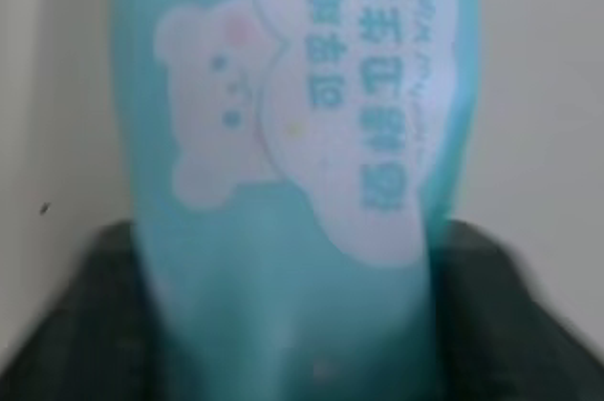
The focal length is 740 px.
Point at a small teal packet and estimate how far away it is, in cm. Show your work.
Position in the image: (295, 60)
Endpoints: (126, 153), (461, 159)
Apparent size = √((461 - 126)² + (159 - 153)²) = 335 px
Physical size ≈ 3.6 cm
Distance = focal length × physical size / apparent size = 740 × 3.6 / 335 = 8.0 cm
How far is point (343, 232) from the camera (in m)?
0.074
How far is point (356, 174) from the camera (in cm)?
7.4
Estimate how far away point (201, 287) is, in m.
0.074
